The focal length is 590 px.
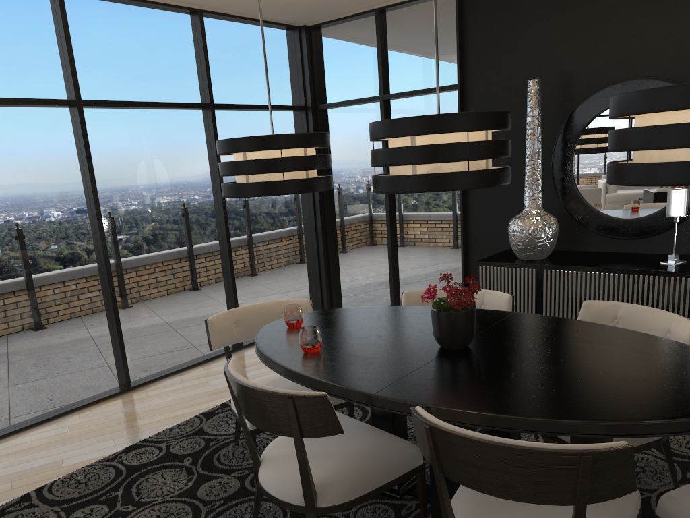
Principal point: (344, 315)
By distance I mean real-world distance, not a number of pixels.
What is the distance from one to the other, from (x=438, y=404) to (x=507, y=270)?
2505 millimetres

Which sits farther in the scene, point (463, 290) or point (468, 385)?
point (463, 290)

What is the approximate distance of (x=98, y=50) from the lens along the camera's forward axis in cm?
402

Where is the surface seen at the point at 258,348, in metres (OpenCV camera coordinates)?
(-0.39, 0.14, 2.66)

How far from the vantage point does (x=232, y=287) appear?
16.7ft

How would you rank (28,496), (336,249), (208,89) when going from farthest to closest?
(336,249)
(208,89)
(28,496)

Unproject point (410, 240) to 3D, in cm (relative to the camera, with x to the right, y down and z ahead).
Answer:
(58, -68, 533)

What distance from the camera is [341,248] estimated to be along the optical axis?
5.83 meters

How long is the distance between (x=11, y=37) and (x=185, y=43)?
4.23 ft

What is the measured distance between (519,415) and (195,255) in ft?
11.7

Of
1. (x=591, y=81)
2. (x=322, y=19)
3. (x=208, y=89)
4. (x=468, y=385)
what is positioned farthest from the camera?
(x=322, y=19)

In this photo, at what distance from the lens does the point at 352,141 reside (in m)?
5.45

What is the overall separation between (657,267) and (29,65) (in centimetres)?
410

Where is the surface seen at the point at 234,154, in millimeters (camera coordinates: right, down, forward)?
(-517, -754, 2773)

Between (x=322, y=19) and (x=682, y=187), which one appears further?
(x=322, y=19)

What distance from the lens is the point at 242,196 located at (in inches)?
105

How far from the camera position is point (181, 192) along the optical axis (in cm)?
465

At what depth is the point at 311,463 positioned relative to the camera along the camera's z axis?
2.30 m

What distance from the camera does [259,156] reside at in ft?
8.76

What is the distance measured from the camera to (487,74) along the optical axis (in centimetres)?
454

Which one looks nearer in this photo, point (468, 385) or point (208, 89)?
point (468, 385)

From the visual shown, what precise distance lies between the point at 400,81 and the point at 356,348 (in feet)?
10.7

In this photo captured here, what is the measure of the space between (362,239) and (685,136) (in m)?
4.16
